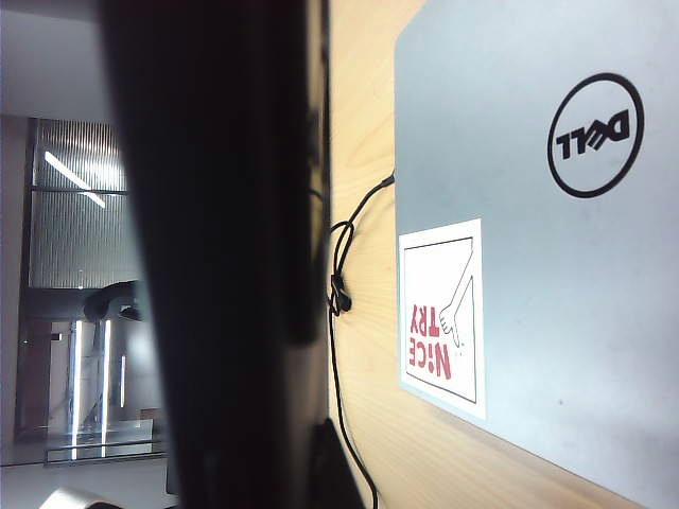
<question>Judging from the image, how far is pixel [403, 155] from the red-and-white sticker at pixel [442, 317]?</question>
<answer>about 0.11 meters</answer>
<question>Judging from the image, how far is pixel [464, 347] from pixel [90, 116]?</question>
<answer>about 4.79 meters</answer>
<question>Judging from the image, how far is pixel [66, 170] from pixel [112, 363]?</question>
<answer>about 1.80 meters</answer>
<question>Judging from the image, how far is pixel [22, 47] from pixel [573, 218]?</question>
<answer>about 4.43 meters</answer>
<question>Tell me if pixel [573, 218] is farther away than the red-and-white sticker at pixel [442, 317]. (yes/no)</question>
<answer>no</answer>
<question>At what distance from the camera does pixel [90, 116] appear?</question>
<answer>about 4.25 meters</answer>
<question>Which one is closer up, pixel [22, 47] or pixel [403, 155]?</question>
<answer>pixel [403, 155]</answer>
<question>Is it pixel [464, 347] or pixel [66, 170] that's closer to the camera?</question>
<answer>pixel [464, 347]</answer>
